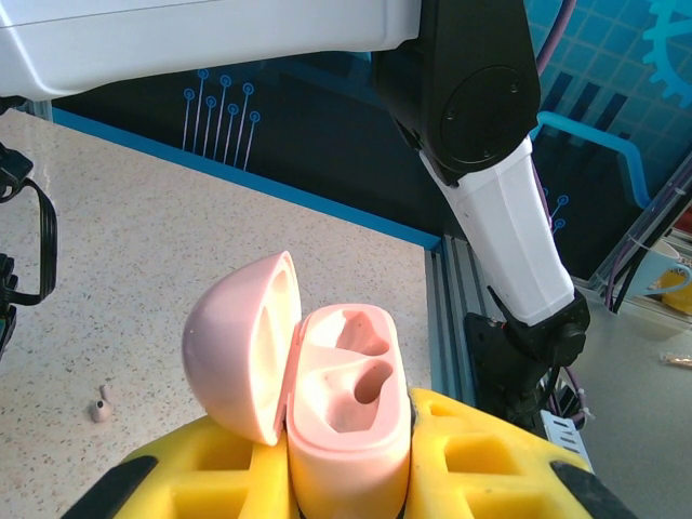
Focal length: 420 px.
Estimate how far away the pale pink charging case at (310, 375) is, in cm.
6.9
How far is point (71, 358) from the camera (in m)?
0.349
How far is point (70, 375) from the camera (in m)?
0.337
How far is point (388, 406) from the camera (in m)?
0.068
